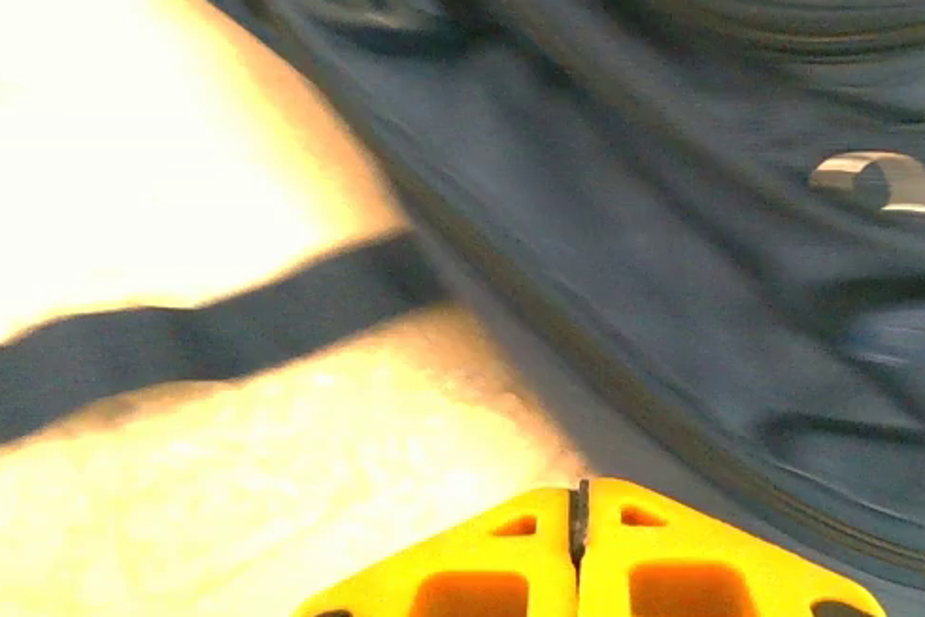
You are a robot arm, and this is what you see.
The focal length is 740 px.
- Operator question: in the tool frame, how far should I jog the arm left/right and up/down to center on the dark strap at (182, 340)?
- Left by 104 mm, then down by 32 mm
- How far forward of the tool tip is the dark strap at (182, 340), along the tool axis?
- 91 mm
